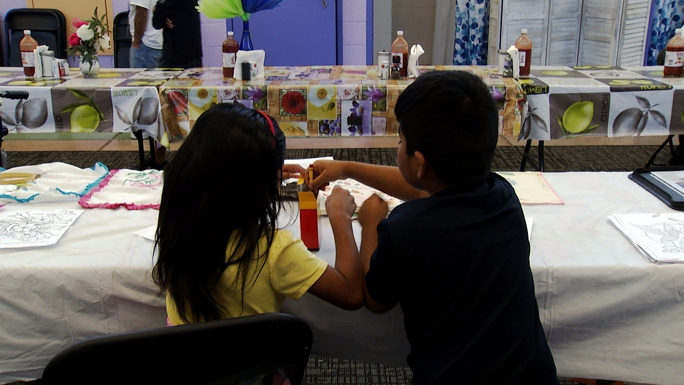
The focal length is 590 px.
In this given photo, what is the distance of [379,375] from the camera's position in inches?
71.3

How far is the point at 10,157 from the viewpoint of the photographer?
12.5 ft

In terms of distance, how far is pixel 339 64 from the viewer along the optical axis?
16.0 ft

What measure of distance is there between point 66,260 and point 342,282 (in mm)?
588

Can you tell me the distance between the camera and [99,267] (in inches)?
47.3

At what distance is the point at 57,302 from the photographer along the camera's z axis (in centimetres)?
121

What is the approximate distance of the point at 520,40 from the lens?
9.27 feet

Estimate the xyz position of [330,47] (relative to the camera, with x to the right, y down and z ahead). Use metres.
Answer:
(-0.09, -1.16, 4.73)

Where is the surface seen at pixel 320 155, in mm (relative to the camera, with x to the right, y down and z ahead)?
(-143, -242, 3914)

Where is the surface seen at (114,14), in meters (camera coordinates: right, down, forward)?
(-1.77, -1.39, 4.59)

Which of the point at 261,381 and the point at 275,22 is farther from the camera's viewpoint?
the point at 275,22

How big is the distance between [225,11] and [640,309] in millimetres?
2392

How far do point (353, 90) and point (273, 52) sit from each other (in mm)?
2285

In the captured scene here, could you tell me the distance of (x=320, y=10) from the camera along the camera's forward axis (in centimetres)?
464

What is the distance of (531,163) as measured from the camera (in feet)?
10.8

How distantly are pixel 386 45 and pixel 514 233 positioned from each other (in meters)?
4.76

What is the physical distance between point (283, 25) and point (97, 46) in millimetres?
1958

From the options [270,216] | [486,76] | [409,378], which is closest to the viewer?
[270,216]

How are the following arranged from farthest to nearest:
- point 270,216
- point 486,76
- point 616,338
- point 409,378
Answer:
point 486,76, point 409,378, point 616,338, point 270,216

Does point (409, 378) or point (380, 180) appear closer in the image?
point (380, 180)

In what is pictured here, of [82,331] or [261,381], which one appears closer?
[261,381]

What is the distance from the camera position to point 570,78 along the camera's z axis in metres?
2.81

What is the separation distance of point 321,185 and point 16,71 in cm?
249
